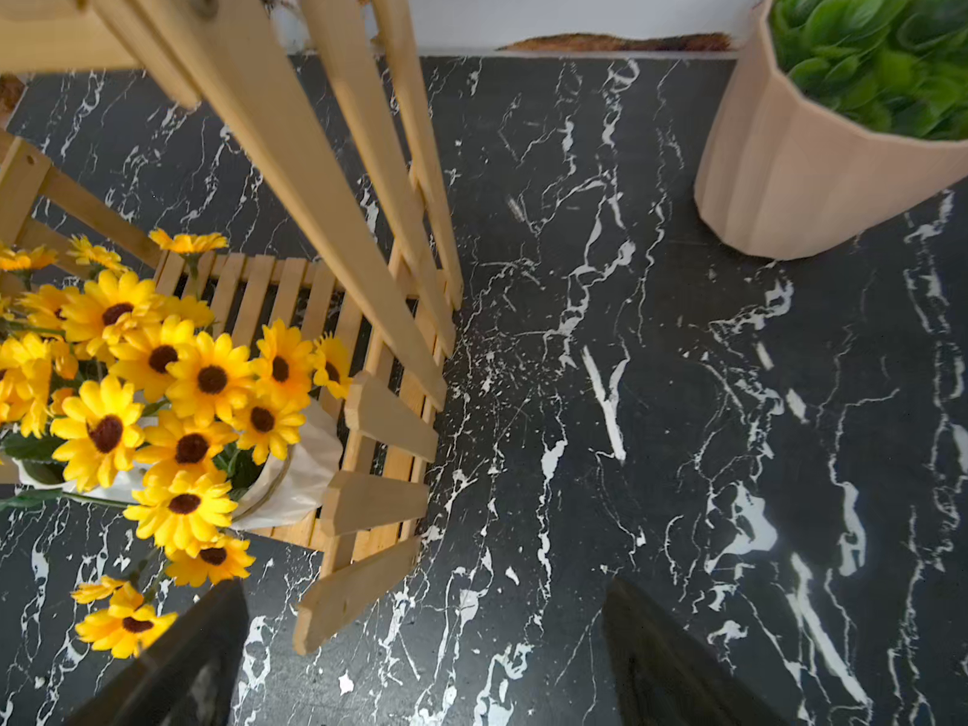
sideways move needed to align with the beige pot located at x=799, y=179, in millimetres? About 203 millimetres to the right.
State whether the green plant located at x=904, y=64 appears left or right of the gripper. I'd say right.
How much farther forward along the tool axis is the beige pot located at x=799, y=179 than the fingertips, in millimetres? Something like 180 millimetres.
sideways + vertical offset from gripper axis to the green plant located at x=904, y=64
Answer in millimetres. Move the gripper 221 millimetres to the right and 121 millimetres up.
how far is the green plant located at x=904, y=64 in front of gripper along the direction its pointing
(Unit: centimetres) Close to 16.7 centimetres.
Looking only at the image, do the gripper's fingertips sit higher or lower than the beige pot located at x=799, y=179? The gripper's fingertips are lower in the image.
